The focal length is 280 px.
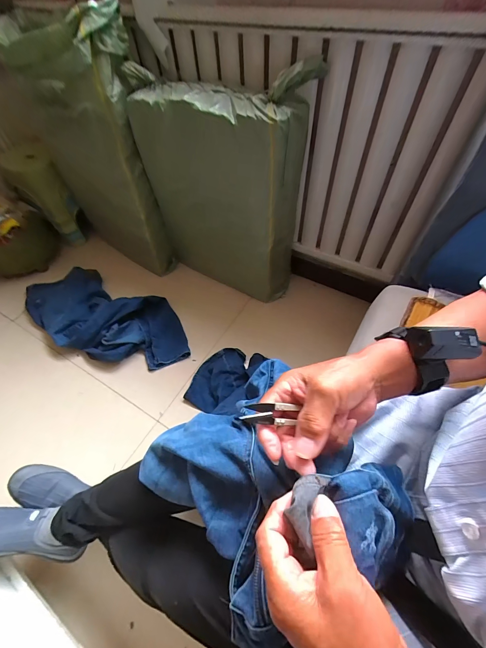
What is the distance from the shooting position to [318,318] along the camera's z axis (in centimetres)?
122.9

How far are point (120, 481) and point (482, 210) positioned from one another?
0.88m

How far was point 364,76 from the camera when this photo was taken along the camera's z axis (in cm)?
61.8

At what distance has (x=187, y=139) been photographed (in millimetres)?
827

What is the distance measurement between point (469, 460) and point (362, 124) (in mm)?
851

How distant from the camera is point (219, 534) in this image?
1.188ft

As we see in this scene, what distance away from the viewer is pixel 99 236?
1.47 meters

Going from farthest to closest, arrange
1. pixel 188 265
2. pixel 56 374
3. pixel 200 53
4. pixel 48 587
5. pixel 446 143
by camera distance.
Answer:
pixel 188 265 > pixel 56 374 > pixel 200 53 > pixel 48 587 > pixel 446 143

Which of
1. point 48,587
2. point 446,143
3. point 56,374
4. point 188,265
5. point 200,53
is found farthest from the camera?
point 188,265

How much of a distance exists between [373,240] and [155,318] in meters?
0.84

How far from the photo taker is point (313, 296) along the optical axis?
1230 millimetres

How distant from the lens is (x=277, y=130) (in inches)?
27.34

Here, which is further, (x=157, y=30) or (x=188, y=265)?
(x=188, y=265)

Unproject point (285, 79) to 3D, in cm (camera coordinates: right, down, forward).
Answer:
(9.7, -56.1, 65.0)

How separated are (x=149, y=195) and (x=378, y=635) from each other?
1.19 meters

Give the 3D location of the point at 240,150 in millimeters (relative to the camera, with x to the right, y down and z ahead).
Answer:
(-7, -478, 780)

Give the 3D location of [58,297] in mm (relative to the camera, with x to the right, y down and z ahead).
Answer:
(-758, -108, 1163)

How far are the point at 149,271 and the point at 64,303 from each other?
0.39 metres

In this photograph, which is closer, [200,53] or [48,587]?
[48,587]

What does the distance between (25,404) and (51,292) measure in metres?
0.45

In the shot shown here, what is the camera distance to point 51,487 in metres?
0.67

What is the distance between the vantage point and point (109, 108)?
82.3 centimetres

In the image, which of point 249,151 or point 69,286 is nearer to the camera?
point 249,151
